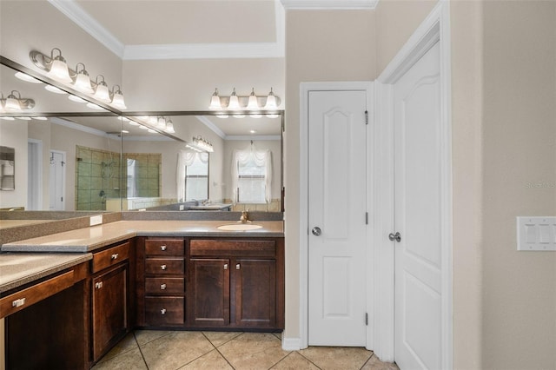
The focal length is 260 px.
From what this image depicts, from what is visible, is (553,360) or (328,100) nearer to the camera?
(553,360)

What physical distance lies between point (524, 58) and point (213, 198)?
8.49 feet

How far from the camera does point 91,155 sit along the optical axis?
252cm

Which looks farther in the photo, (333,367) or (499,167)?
(333,367)

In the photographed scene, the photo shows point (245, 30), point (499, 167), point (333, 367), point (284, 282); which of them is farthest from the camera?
point (245, 30)

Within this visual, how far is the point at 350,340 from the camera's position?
80.0 inches

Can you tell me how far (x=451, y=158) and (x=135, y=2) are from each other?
8.70 feet

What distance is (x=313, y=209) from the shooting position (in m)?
2.04

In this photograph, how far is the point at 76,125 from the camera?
2.35 metres

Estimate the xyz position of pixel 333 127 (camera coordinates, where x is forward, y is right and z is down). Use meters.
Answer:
(2.01, 0.42, -0.44)

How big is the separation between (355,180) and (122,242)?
1.89 m

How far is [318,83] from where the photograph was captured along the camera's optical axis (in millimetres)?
2014

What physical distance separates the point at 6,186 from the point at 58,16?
4.96ft

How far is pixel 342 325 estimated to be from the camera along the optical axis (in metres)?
2.04

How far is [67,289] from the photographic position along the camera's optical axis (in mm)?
1705

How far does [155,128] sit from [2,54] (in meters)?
1.25

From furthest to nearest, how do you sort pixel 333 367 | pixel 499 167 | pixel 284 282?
1. pixel 284 282
2. pixel 333 367
3. pixel 499 167

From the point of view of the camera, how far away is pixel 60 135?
2.20m

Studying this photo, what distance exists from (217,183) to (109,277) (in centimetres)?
131

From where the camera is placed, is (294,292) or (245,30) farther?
(245,30)

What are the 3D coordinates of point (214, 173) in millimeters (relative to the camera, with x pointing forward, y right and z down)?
(2891, -700, -129)

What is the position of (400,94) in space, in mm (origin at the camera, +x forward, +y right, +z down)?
(1784, 826, -614)

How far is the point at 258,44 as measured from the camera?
9.08 feet
